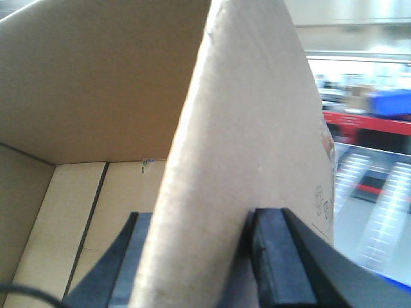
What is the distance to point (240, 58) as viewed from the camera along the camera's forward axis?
112 millimetres

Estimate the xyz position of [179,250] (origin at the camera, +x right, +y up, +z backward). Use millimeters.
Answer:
(-6, -26, -76)

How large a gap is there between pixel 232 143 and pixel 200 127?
0.056 feet

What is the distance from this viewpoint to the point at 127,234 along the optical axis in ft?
0.294

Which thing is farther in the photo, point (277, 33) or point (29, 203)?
point (29, 203)

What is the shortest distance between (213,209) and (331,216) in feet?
0.649

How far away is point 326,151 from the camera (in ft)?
0.777

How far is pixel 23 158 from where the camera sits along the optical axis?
1.440 ft

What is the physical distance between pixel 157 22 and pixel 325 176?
15.7 cm

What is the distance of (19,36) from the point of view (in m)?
0.232

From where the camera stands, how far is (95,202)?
417mm

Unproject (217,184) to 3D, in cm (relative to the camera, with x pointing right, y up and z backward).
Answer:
(0.3, -1.2, -9.2)

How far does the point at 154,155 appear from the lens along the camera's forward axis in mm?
391

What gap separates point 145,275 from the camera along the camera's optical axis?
0.230 feet

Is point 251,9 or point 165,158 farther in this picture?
point 165,158

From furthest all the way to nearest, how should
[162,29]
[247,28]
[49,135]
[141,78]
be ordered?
[49,135] → [141,78] → [162,29] → [247,28]

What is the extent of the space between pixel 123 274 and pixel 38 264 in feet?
1.326
